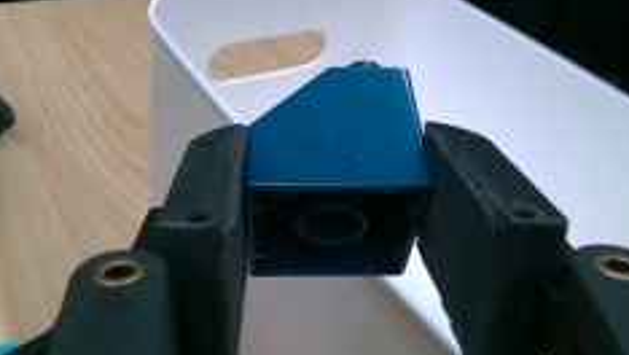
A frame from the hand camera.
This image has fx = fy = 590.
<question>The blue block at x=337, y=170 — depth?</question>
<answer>Measured from the camera, the blue block at x=337, y=170 is 9.7 cm away.</answer>
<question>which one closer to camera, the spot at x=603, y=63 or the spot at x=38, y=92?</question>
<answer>Comparing how far the spot at x=603, y=63 and the spot at x=38, y=92 are from the camera, the nearer is the spot at x=38, y=92.</answer>
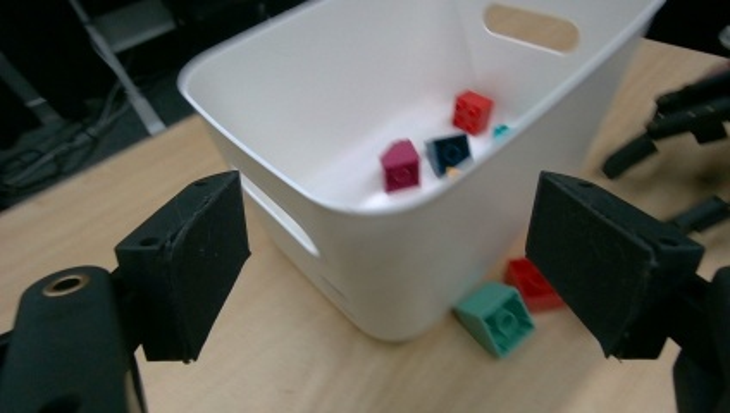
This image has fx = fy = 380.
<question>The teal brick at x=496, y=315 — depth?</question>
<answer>Measured from the camera, the teal brick at x=496, y=315 is 22.8 cm away.</answer>
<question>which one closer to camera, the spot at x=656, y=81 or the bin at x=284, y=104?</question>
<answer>Comparing how far the spot at x=656, y=81 and the bin at x=284, y=104 are from the camera, the nearer is the bin at x=284, y=104.</answer>
